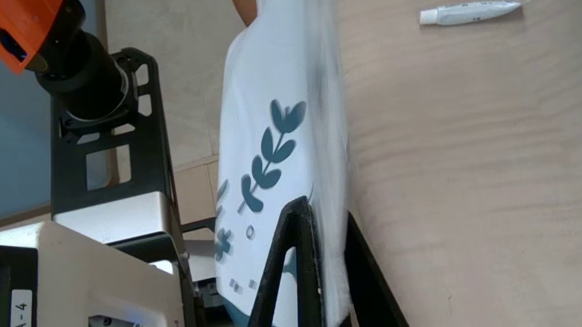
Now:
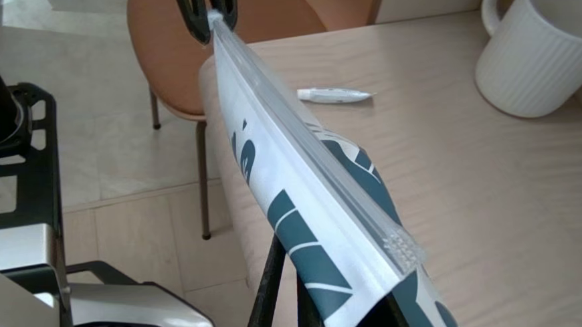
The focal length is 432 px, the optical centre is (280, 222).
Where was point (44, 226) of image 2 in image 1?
[157, 194]
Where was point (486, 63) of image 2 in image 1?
out of view
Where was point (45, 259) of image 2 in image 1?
[161, 227]
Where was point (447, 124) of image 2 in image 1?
out of view
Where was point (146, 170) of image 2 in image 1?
hidden
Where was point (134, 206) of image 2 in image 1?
hidden
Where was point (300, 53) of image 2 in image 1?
out of view
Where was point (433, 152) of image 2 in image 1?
out of view
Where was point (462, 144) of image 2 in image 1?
out of view
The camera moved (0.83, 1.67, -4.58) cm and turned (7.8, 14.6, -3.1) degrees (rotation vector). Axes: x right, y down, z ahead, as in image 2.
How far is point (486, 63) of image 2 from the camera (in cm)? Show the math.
Same point in image 1: out of view, so can't triangulate
Depth by eye ≈ 40.8 cm
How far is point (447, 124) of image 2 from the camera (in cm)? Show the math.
Same point in image 1: out of view, so can't triangulate
Depth by eye ≈ 40.8 cm
